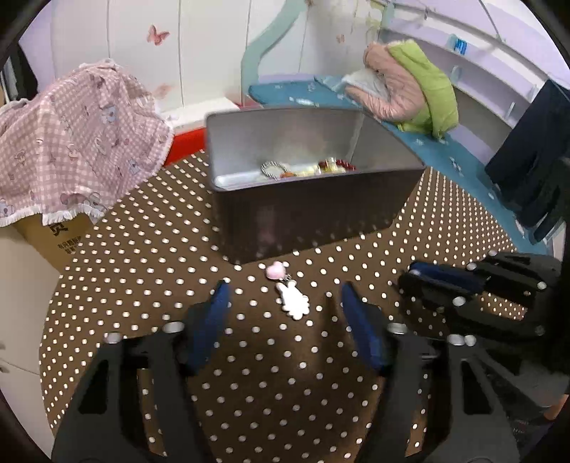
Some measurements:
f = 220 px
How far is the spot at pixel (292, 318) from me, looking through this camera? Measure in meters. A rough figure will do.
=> 0.13 m.
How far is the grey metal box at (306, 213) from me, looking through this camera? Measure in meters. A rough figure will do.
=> 0.12 m.
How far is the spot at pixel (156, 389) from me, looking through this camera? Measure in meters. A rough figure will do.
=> 0.04 m.
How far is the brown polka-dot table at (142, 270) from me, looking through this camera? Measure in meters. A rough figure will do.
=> 0.13 m.
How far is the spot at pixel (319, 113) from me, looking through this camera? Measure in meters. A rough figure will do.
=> 0.17 m.
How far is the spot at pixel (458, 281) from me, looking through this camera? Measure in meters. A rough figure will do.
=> 0.11 m.
